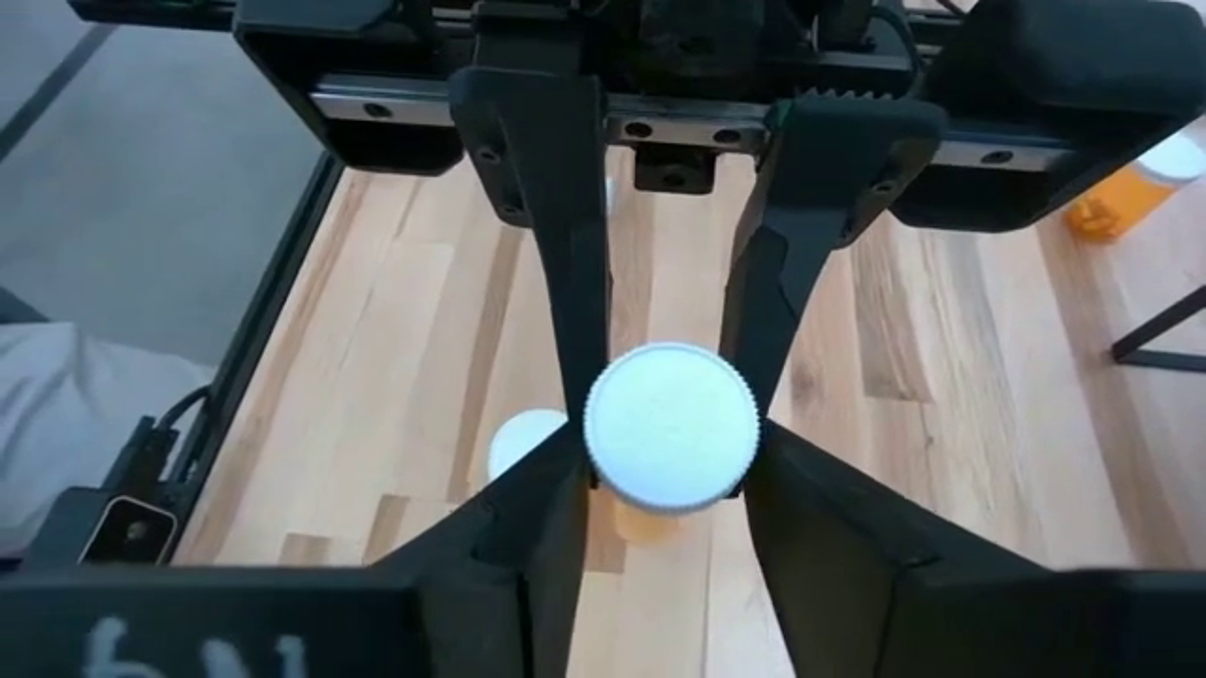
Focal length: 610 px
> If the image were flipped only top to bottom, which side of the white cap seen at (671, 422) would the orange medicine bottle seen at (1124, 198) be on, right or left?
1: left
2: right
2
> With y measured upward from the image's bottom edge, which of the white cap seen at (671, 422) or the orange medicine bottle seen at (1124, 198) comes first when sorting by y descending?
1: the orange medicine bottle
2: the white cap
1
> To tow the white cap seen at (671, 422) farther from the orange medicine bottle seen at (1124, 198), which way should the robot drag it, left or right?
1: left
2: right
1
